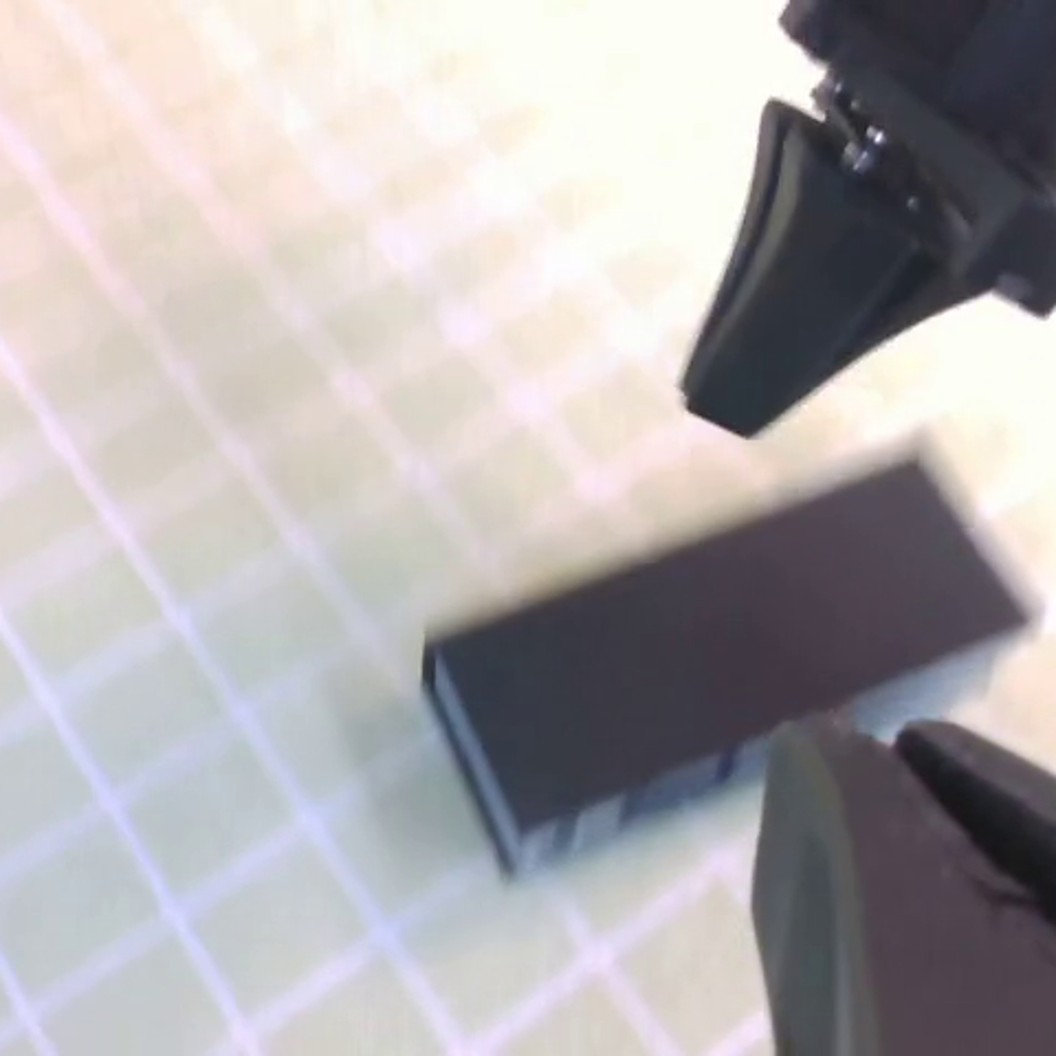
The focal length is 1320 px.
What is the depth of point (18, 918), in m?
0.381
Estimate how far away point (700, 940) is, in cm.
37.4
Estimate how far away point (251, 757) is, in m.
0.401
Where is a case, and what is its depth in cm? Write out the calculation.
Pixel: (729, 647)
Opposite edges: (459, 763), (988, 551)
Span in the image = √((988 − 459)² + (763 − 551)²) = 570 px
True span ≈ 16.2 cm
Depth = focal length × true span ÷ span in the image = 1320 × 16.2 ÷ 570 = 37.5 cm
